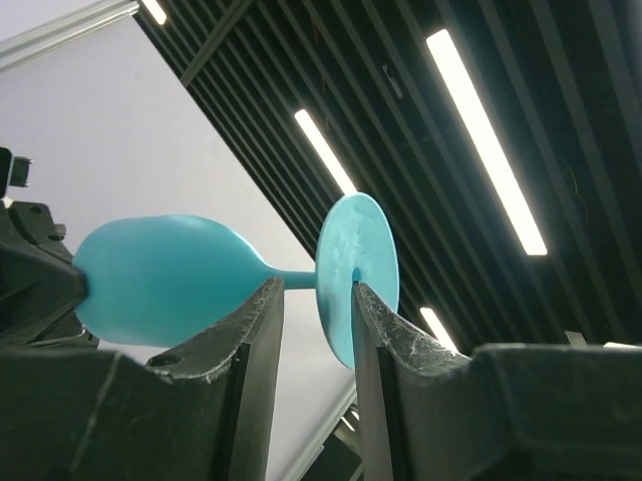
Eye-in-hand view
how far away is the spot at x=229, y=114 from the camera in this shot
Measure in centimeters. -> 295.7 centimeters
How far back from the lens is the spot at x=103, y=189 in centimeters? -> 75.5 centimeters
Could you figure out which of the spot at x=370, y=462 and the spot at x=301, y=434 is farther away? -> the spot at x=301, y=434
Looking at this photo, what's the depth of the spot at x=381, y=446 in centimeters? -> 8.1 centimeters
